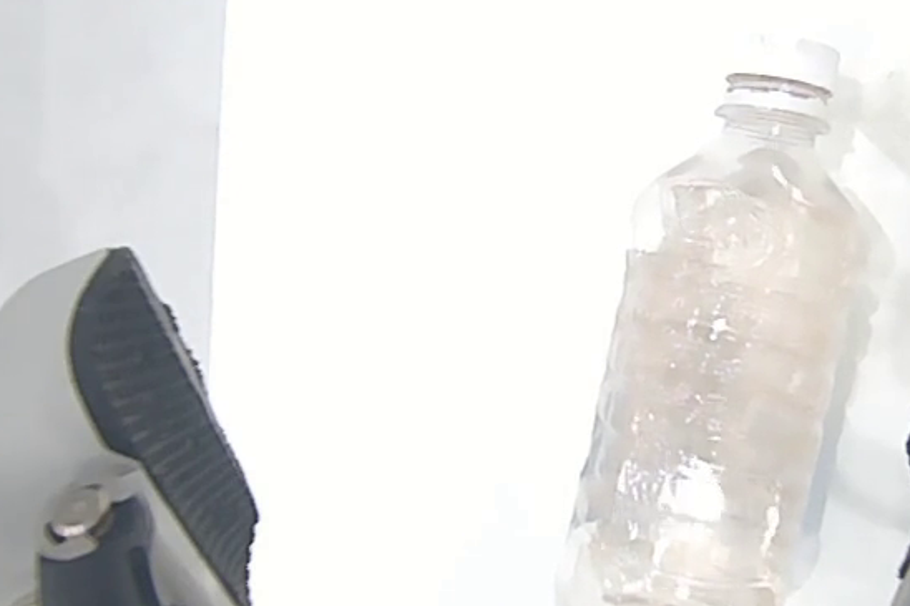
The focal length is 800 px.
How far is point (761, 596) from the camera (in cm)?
22.2
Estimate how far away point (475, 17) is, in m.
0.289
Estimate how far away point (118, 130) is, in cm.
116.1
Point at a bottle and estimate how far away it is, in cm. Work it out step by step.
Location: (746, 243)
Edge pixels: (611, 343), (832, 389)
Size in pixels = sqrt((832 - 611)^2 + (389 - 343)^2) = 226 px
Actual size: about 6.2 cm
Depth = focal length * actual size / size in pixels = 800 * 6.2 / 226 = 21.9 cm
